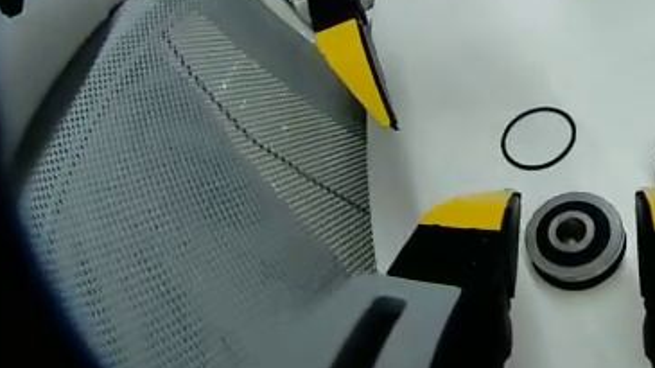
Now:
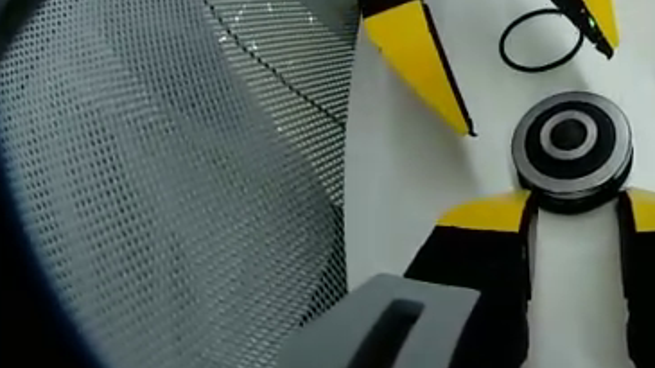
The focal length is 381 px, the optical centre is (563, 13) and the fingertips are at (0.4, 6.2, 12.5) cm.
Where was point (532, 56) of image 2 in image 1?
[531, 155]
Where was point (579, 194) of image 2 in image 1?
[584, 277]
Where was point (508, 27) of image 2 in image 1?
[508, 126]
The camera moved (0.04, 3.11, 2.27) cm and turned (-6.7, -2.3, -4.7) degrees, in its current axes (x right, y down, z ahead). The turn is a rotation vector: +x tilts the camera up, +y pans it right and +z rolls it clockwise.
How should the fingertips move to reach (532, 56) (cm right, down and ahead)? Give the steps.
In image 1: (531, 155)
Lens distortion: too large to triangulate
Estimated depth ≈ 18.1 cm
Right of the camera = (x - centre x) · depth / focal length = (532 - 563) · 18.1 / 381 = -1.5 cm
Down from the camera = (y - centre y) · depth / focal length = (56 - 13) · 18.1 / 381 = 2.0 cm
Offset = (right, down, depth) - fingertips = (-1.5, 2.0, 18.1) - (0.4, 6.2, 12.5) = (-1.9, -4.2, 5.6) cm
Between the fingers? no
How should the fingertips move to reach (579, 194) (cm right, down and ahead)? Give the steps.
In image 1: (584, 277)
Lens distortion: too large to triangulate
Estimated depth ≈ 10.9 cm
Right of the camera ≈ 0.5 cm
Down from the camera ≈ 5.6 cm
Offset = (right, down, depth) - fingertips = (0.5, 5.6, 10.9) - (0.4, 6.2, 12.5) = (0.1, -0.6, -1.6) cm
Between the fingers? yes
